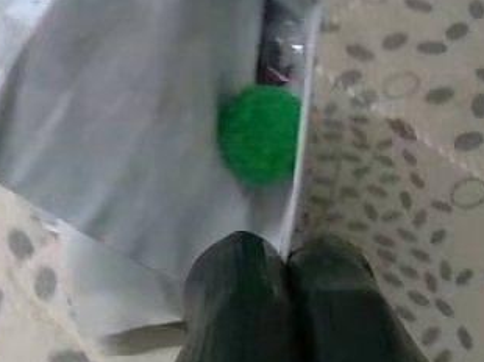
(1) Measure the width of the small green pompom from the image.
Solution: 0.6 in
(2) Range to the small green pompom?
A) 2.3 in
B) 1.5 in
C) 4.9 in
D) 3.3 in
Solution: C)
